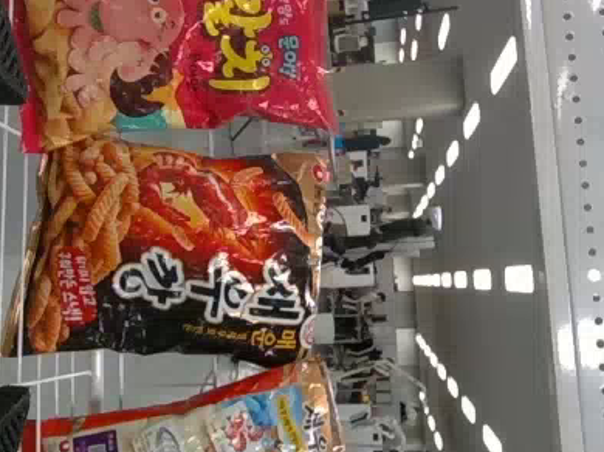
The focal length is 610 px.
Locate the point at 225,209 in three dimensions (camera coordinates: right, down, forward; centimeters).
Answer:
(-5.3, -1.1, 41.7)

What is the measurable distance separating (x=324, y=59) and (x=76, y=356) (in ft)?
0.967

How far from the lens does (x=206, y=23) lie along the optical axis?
41.8cm

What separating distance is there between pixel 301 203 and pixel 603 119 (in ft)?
0.738

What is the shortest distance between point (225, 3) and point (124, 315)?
0.736 ft

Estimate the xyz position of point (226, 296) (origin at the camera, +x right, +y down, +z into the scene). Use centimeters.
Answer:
(-5.1, 4.8, 41.2)

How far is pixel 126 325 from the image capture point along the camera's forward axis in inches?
15.81

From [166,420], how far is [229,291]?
95 millimetres

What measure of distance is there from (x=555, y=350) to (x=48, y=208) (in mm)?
361

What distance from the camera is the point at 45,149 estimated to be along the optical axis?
1.300 feet

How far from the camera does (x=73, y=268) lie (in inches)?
15.06

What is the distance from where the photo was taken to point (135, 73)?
1.311 feet

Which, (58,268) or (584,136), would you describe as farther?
(584,136)

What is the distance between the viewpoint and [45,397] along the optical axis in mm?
414

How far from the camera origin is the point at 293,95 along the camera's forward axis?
447 mm

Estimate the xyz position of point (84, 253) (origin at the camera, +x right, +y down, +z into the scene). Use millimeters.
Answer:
(-140, 18, 385)

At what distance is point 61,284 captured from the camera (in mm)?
381

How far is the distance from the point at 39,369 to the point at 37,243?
0.086 metres

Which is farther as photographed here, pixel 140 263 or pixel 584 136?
pixel 584 136

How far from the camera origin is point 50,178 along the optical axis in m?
0.403
